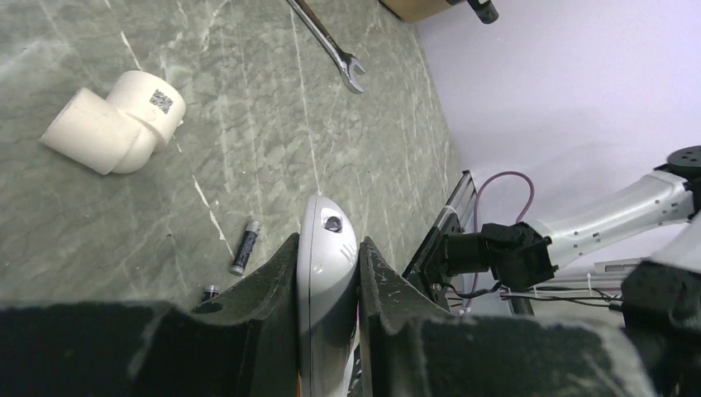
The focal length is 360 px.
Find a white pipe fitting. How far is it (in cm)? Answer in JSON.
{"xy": [108, 131], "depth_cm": 17.4}
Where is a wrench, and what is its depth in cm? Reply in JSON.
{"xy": [349, 65], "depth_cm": 43.2}
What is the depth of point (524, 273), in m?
0.49
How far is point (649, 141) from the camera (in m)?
0.62
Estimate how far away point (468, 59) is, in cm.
70.2
